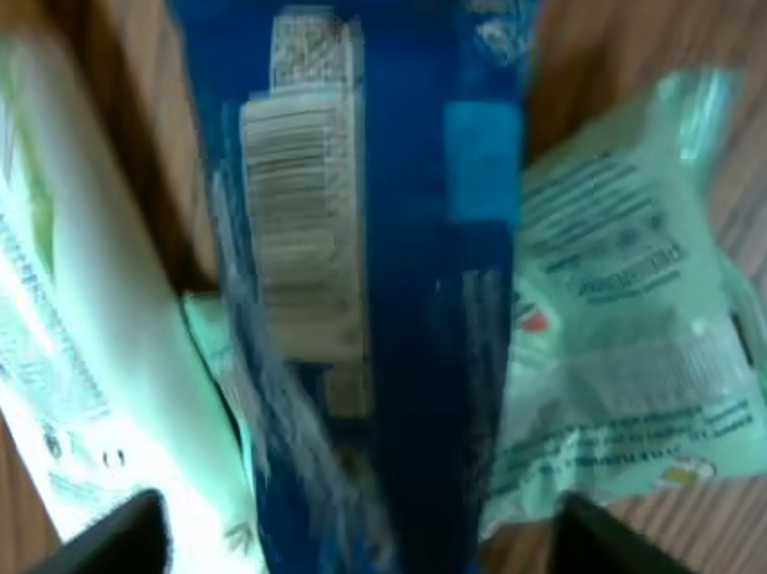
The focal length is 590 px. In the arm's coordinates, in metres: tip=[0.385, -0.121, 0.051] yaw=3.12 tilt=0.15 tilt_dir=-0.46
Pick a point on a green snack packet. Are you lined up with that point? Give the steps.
Green snack packet: pixel (648, 403)
Spot straight below the gripper: (388, 364)
Error right in the picture: about 0.049 m
Error up in the picture: about 0.014 m (measured parallel to the ground, though from here the point appears below the landing spot)
Picture right, in the arm's axes = (cos(yaw), sin(yaw)) = (cos(3.12), sin(3.12)) = (-1.000, 0.022)
Picture up, in the arm's axes = (-sin(yaw), cos(yaw)) = (-0.022, -1.000)
Move = error right * picture right + error up * picture up = 0.049 * (-1.000, 0.022) + 0.014 * (-0.022, -1.000) = (-0.049, -0.013) m
New position = tip + move = (0.385, -0.121) + (-0.049, -0.013) = (0.336, -0.134) m
Length of the move = sqrt((-0.049)^2 + (-0.013)^2) = 0.051 m
Lined up (within 0.02 m)? 0.051 >= 0.02, so no
